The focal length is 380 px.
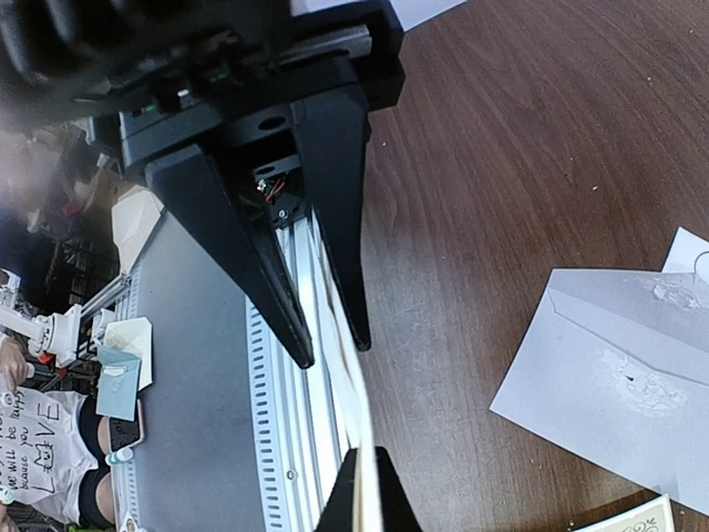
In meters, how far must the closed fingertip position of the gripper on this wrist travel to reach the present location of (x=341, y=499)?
0.027

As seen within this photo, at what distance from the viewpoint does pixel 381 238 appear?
39.2cm

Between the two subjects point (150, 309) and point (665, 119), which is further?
point (150, 309)

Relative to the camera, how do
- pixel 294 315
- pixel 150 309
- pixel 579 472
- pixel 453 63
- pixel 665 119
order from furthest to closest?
pixel 150 309 > pixel 453 63 > pixel 665 119 > pixel 579 472 > pixel 294 315

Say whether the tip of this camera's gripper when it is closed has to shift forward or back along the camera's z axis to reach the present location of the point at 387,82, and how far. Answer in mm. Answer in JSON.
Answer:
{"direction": "forward", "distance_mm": 36}

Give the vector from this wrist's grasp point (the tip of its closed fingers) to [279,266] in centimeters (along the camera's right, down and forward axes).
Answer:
(-3.1, -5.3, 4.4)

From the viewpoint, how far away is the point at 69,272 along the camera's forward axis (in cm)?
234.4

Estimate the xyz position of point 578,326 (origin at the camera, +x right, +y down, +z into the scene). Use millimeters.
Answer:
(173, 49, 260)

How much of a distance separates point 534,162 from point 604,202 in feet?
0.259

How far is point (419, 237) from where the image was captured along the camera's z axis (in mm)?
368

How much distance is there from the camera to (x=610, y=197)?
274 mm

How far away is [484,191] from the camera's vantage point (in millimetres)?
345

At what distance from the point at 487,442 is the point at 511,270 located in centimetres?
14.6

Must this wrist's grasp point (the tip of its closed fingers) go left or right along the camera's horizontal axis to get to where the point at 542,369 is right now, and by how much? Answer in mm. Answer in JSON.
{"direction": "right", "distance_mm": 143}

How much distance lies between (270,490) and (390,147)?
415 mm

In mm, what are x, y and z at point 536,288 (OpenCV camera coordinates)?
(148, 21, 290)

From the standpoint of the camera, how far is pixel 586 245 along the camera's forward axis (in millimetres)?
276

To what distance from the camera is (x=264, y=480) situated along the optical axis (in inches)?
14.37

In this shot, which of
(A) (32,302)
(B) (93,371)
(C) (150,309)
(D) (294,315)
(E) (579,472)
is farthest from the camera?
(B) (93,371)

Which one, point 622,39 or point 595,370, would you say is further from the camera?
point 622,39

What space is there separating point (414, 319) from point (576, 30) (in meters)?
0.390

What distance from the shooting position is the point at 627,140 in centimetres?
27.7

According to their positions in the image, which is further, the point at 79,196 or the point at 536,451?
the point at 79,196

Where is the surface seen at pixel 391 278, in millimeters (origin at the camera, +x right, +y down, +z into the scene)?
(31, 15, 370)

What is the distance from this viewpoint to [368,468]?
0.257 ft

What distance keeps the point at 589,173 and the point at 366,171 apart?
24.9 centimetres

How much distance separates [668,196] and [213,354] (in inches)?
21.63
